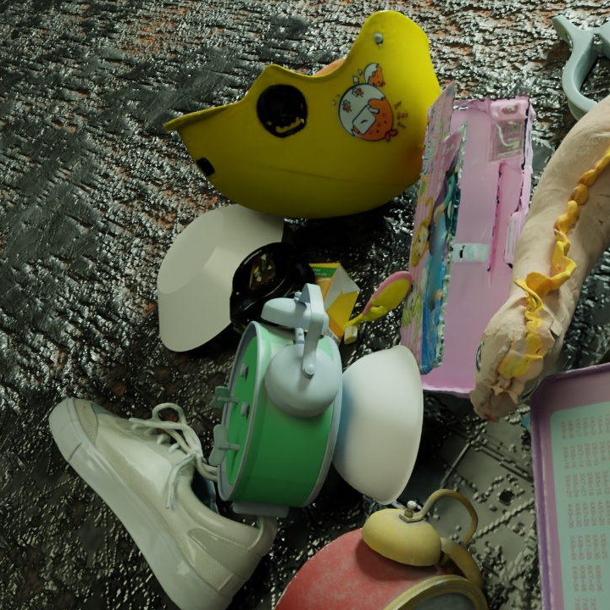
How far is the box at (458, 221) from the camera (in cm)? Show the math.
Edges: (486, 99), (448, 393)
Physical span across the view ≈ 21.4 cm
Span in pixels = √((486 - 448)² + (393 - 99)²) = 296 px
Focal length ≈ 780 px
Depth = focal length × physical span / span in pixels = 780 × 21.4 / 296 = 56.4 cm
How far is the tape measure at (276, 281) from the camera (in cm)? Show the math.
Edges: (231, 321), (308, 263)
Physical span across the view ≈ 8.0 cm
Span in pixels = √((308 - 231)² + (321 - 263)²) = 96 px
Depth = focal length × physical span / span in pixels = 780 × 8.0 / 96 = 65.0 cm
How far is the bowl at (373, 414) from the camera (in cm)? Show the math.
Edges: (400, 344), (381, 504)
Physical span across the view ≈ 11.1 cm
Span in pixels = √((400 - 381)² + (504 - 344)²) = 161 px
Depth = focal length × physical span / span in pixels = 780 × 11.1 / 161 = 53.8 cm
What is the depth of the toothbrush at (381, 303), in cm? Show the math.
Edges: (409, 272), (344, 344)
Physical span across the view ≈ 7.4 cm
Span in pixels = √((409 - 344)² + (344 - 272)²) = 97 px
Depth = focal length × physical span / span in pixels = 780 × 7.4 / 97 = 59.5 cm
